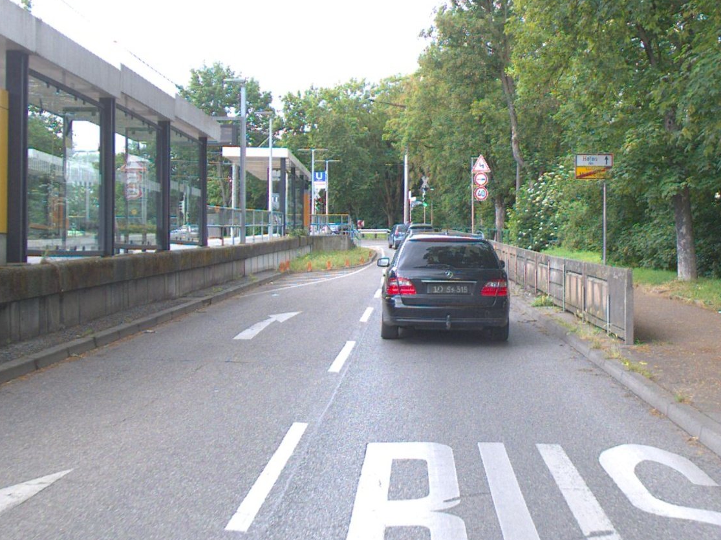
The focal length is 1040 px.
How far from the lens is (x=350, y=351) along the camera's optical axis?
13.2 meters

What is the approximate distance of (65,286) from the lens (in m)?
13.3

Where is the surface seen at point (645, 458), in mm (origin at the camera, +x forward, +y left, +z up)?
(7098, -1958, -1243)

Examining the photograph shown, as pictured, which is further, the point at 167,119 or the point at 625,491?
the point at 167,119

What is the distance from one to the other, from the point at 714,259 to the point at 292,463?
64.9 feet

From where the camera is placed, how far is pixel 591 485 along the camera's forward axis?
644 centimetres

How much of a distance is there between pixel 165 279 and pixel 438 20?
31.7 metres

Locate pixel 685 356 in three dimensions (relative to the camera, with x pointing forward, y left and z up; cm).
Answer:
(1162, -368, -94)

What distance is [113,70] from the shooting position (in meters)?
15.5

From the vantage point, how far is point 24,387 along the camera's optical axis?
10.1 meters

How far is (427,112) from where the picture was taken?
68084 mm

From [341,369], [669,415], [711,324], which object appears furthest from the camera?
[711,324]

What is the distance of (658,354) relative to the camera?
1184 cm

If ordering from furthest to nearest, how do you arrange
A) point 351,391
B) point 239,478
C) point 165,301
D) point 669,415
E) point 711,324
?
1. point 165,301
2. point 711,324
3. point 351,391
4. point 669,415
5. point 239,478

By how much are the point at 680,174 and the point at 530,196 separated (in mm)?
24469

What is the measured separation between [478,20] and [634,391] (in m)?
38.2

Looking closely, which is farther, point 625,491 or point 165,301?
point 165,301

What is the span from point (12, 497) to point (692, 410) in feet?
16.8

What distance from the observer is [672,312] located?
16.7 metres

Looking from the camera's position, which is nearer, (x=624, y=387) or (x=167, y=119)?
(x=624, y=387)

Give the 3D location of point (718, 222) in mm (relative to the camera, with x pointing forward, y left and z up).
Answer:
(24392, -8567, 1071)

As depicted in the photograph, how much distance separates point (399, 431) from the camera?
26.7 feet

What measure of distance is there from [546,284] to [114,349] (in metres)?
10.8
